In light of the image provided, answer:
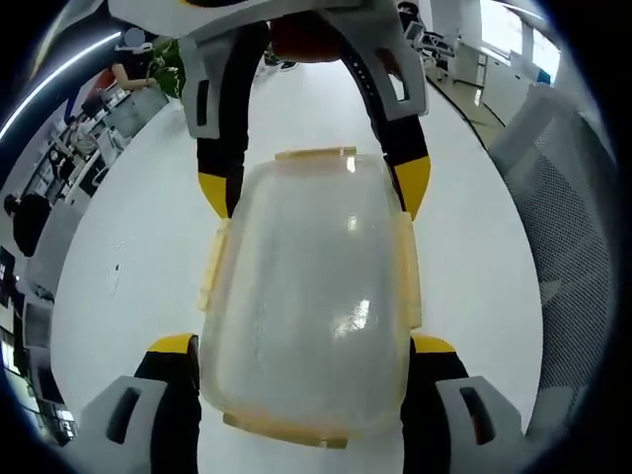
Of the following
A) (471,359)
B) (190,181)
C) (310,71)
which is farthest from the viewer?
(310,71)

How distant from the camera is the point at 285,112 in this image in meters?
0.34

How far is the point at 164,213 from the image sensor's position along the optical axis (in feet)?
0.90

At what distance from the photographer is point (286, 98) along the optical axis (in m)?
0.38

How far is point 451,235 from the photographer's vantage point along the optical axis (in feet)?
0.56

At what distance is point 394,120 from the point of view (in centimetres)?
8.4

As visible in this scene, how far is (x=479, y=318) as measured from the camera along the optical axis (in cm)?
12.8

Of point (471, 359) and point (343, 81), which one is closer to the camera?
point (471, 359)

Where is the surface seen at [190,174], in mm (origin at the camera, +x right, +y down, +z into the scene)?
(-212, -114, 308)

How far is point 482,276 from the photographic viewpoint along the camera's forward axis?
14.4cm

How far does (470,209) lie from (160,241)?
1.311ft

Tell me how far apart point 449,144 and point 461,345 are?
257mm

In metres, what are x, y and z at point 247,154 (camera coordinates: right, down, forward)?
(-0.098, -0.130, 0.292)

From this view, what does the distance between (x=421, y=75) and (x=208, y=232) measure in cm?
25.0

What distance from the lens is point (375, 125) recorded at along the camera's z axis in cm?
9.1

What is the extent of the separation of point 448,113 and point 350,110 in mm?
190

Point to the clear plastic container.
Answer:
(306, 296)

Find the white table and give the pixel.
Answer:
(128, 247)

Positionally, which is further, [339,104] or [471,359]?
[339,104]
